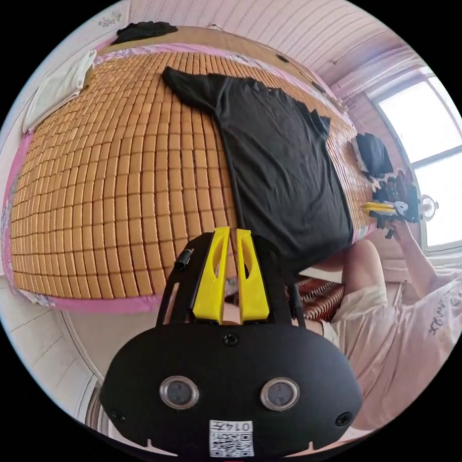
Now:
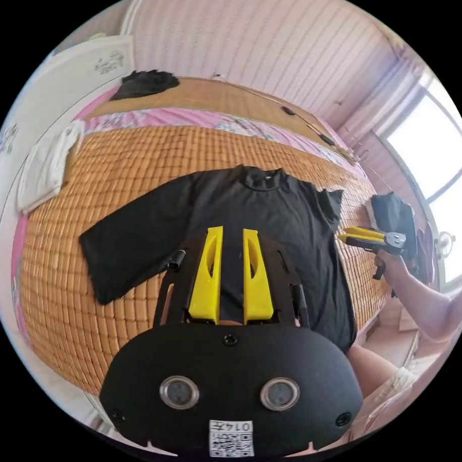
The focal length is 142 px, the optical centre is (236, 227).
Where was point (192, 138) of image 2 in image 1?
[205, 59]
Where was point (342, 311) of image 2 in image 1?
[338, 200]
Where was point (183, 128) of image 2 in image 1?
[195, 53]
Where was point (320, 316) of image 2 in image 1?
[322, 192]
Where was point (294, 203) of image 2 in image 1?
[291, 110]
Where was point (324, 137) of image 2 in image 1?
[316, 85]
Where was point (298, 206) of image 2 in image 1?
[294, 113]
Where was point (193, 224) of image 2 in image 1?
[216, 100]
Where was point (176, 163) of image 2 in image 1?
[195, 70]
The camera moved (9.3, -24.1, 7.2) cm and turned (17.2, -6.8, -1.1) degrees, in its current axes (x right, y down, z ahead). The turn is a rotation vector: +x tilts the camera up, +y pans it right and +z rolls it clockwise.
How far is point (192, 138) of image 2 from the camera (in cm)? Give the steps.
Same point in image 1: (205, 59)
Lens distortion: too large to triangulate
Depth ≈ 45.2 cm
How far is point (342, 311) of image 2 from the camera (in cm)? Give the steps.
Same point in image 1: (338, 200)
Lens distortion: too large to triangulate
Depth ≈ 34.2 cm
